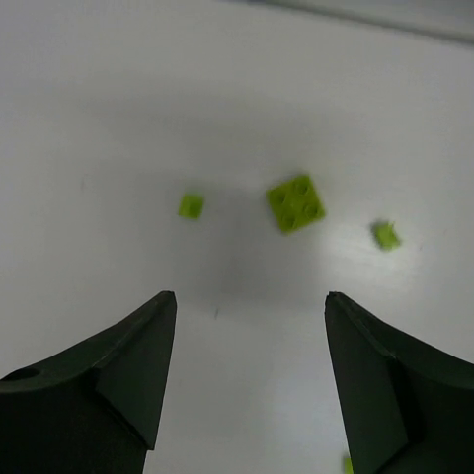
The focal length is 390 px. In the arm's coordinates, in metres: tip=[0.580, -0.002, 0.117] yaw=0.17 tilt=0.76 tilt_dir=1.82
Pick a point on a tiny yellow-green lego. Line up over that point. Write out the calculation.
Tiny yellow-green lego: at (386, 239)
Spot straight below the gripper: (264, 254)
Offset right in the picture ≈ 0.083 m
Offset up in the picture ≈ 0.012 m
Picture right, in the arm's axes = (cos(yaw), sin(yaw)) = (cos(0.17), sin(0.17)) = (0.986, 0.169)
Picture up, in the arm's axes = (-sin(yaw), cos(yaw)) = (-0.169, 0.986)
Move = offset right × picture right + offset up × picture up = 0.083 × (0.986, 0.169) + 0.012 × (-0.169, 0.986) = (0.080, 0.026) m
New position = tip + move = (0.580, -0.002) + (0.080, 0.026) = (0.660, 0.024) m
Length of the move = √(0.080² + 0.026²) = 0.084 m
Lined up to begin with (within 0.02 m)? 0.084 ≥ 0.02, so no
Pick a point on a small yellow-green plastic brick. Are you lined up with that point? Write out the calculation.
Small yellow-green plastic brick: at (294, 201)
Spot straight below the gripper: (264, 254)
Offset right in the picture ≈ 0.021 m
Offset up in the picture ≈ 0.037 m
Picture right, in the arm's axes = (cos(yaw), sin(yaw)) = (cos(0.17), sin(0.17)) = (0.986, 0.169)
Picture up, in the arm's axes = (-sin(yaw), cos(yaw)) = (-0.169, 0.986)
Move = offset right × picture right + offset up × picture up = 0.021 × (0.986, 0.169) + 0.037 × (-0.169, 0.986) = (0.014, 0.040) m
New position = tip + move = (0.580, -0.002) + (0.014, 0.040) = (0.594, 0.038) m
Length of the move = √(0.014² + 0.040²) = 0.042 m
Lined up (within 0.02 m)? 0.042 ≥ 0.02, so no
